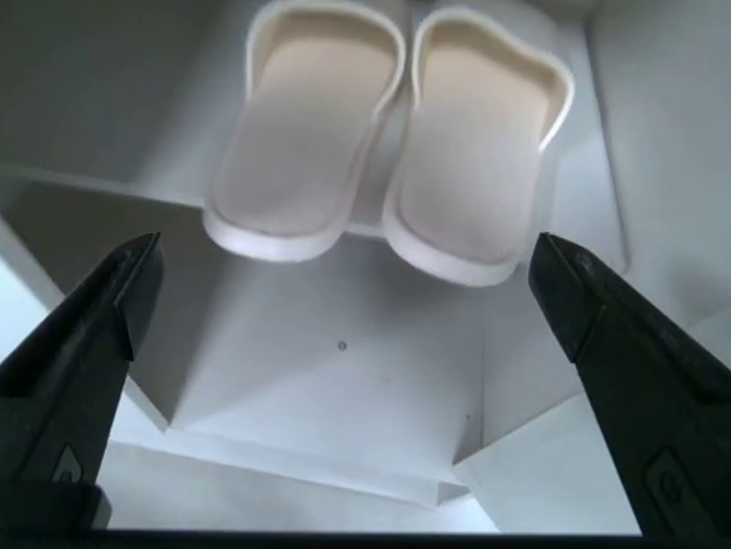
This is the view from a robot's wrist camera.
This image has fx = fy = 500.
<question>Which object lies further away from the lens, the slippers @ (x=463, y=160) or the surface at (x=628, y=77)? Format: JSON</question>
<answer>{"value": "surface at (x=628, y=77)"}</answer>
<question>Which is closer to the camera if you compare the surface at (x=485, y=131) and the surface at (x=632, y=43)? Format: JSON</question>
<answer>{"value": "surface at (x=485, y=131)"}</answer>
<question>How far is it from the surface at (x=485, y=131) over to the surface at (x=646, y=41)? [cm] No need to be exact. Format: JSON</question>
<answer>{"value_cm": 12}</answer>
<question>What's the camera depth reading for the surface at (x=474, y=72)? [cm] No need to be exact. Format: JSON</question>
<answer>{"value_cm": 27}</answer>
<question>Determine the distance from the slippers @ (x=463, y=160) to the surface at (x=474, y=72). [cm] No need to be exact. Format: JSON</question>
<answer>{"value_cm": 6}</answer>
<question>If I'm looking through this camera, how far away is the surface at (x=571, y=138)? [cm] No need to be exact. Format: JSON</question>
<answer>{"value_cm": 31}</answer>
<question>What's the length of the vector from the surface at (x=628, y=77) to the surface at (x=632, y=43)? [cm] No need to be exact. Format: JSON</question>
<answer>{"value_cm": 2}</answer>
